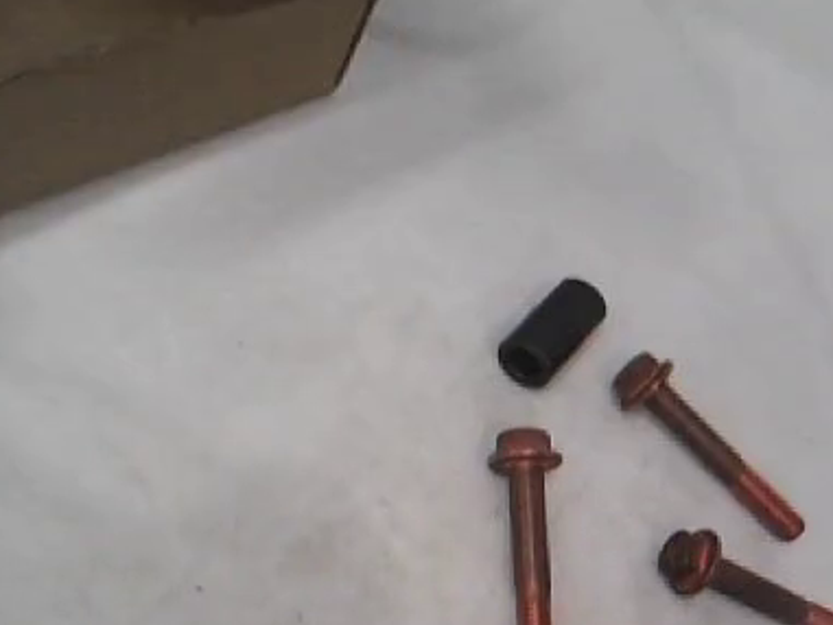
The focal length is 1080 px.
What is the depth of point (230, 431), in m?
0.271
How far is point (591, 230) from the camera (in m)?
0.347
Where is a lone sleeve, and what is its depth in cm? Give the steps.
Position in the image: (549, 333)
Edge pixels: (529, 311), (574, 352)
Apparent size = sqrt((574 - 529)^2 + (352 - 311)^2) = 61 px
Real size ≈ 1.8 cm
Distance = focal length * real size / apparent size = 1080 * 1.8 / 61 = 31.9 cm
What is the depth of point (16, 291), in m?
0.262
